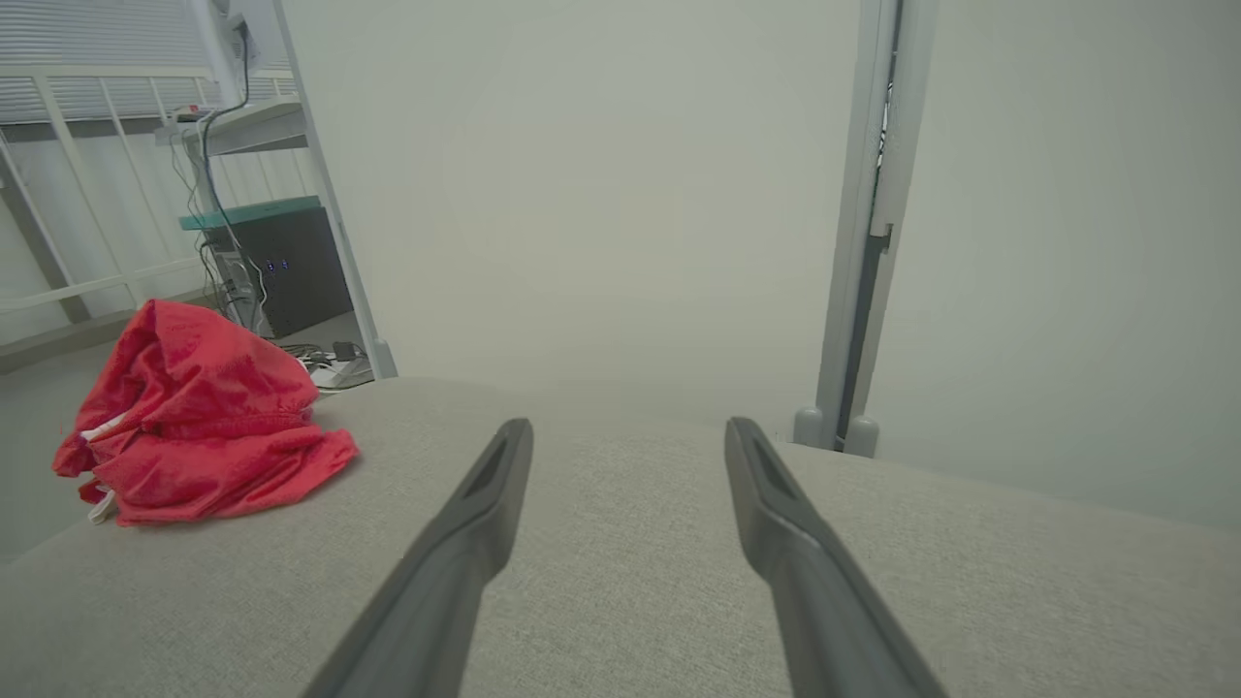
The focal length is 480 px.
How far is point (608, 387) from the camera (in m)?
0.883
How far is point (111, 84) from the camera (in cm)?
217.8
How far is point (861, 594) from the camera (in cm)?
6.6
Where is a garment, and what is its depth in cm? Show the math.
Position in the image: (200, 439)
Edges: (168, 520), (268, 342)
Apparent size = sqrt((268 - 168)^2 + (520 - 342)^2) = 204 px
True size ≈ 16.2 cm
Depth = focal length * true size / apparent size = 480 * 16.2 / 204 = 38.1 cm
